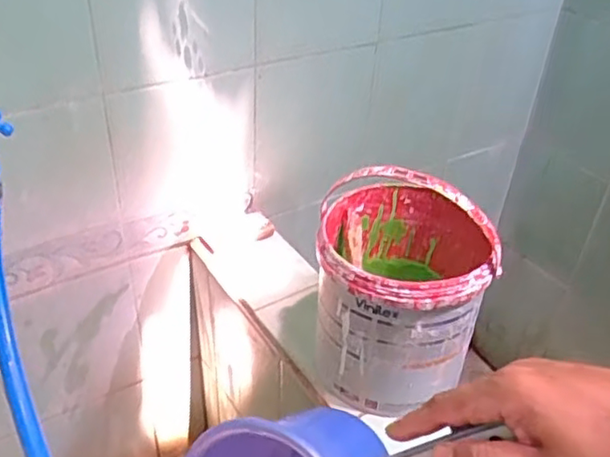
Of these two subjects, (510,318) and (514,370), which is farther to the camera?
(510,318)

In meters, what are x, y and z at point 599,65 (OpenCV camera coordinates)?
(0.630, -0.350, 1.345)

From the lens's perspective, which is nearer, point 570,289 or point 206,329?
point 206,329

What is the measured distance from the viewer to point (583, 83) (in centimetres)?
135.5

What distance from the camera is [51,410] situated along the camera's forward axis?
1020 millimetres

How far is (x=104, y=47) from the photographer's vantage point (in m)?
0.761

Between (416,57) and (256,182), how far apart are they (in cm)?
35.5

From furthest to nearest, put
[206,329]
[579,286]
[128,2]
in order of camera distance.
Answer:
[579,286]
[206,329]
[128,2]

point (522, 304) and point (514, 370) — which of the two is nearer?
point (514, 370)

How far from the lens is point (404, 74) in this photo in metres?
1.111

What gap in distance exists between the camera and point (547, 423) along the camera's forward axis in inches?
12.05

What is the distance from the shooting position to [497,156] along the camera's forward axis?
132.5 cm

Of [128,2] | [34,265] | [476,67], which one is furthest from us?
[476,67]

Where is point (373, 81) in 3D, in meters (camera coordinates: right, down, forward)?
(0.120, -0.258, 1.099)

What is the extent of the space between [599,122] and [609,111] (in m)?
0.034

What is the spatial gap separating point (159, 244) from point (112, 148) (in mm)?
176

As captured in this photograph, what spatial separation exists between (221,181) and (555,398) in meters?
0.706

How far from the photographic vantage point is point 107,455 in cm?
114.0

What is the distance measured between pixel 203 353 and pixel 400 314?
0.582m

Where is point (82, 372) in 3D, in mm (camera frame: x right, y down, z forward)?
(-352, 228, 992)

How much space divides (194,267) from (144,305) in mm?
108

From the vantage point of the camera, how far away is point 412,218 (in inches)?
29.23

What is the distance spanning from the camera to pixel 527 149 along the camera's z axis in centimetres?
134.3
